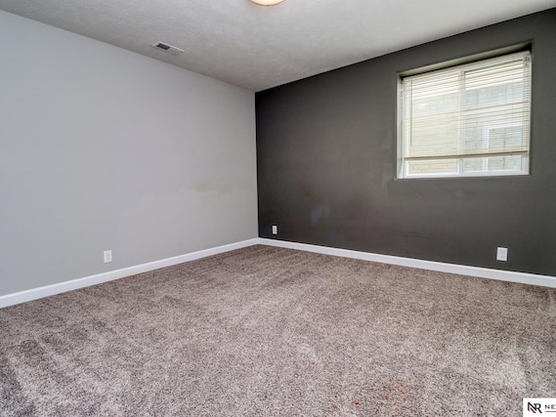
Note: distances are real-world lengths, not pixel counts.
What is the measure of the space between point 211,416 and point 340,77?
3845mm

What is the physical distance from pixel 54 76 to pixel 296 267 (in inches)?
122

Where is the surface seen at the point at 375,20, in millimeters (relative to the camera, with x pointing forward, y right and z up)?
(2655, 900, 1732)

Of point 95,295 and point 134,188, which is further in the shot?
point 134,188

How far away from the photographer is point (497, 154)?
289cm

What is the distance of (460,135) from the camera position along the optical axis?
3.11 metres

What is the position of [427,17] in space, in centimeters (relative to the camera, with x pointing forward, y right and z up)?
(262, 136, 174)

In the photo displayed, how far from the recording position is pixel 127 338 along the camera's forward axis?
6.38 feet

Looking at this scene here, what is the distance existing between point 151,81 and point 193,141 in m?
0.84

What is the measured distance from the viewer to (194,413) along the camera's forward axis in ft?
4.21

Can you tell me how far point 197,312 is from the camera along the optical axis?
7.57 ft

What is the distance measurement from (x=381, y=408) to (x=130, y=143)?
3337 mm

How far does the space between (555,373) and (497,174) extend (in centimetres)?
199

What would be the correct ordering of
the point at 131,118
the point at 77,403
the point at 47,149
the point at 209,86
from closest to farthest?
the point at 77,403
the point at 47,149
the point at 131,118
the point at 209,86

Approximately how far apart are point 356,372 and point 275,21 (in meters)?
2.86

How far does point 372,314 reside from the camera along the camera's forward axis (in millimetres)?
2198

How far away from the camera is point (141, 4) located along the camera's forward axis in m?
2.39

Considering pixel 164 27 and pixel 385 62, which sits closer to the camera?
pixel 164 27

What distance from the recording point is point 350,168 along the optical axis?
3.86 m

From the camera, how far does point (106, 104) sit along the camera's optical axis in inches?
122

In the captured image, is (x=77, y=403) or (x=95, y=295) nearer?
(x=77, y=403)

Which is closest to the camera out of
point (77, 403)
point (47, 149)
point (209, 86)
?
point (77, 403)

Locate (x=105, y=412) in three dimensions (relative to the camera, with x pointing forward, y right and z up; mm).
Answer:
(1299, -763, -903)
